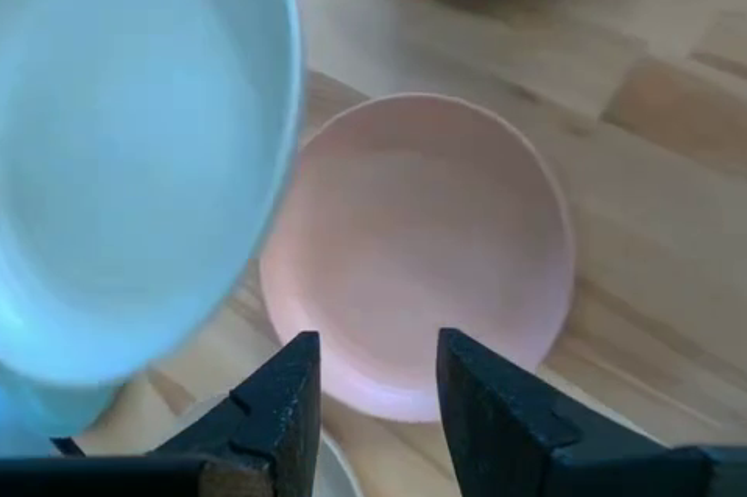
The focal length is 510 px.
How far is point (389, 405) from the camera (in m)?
0.316
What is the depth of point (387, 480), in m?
0.336
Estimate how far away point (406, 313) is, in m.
0.330
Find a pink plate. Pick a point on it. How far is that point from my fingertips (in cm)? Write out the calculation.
Where the fingertips would meet: at (380, 352), depth ≈ 10.9 cm
Pink plate: at (418, 248), depth ≈ 32.6 cm
Ahead = object depth - fingertip depth = 32.6 - 10.9 = 21.7 cm
Right of the fingertips ≈ 4.6 cm
Down from the fingertips ≈ -3.0 cm
Straight-line distance = √(ahead² + right² + down²) = √(21.7² + 4.6² + (-3.0)²) = 22.4 cm
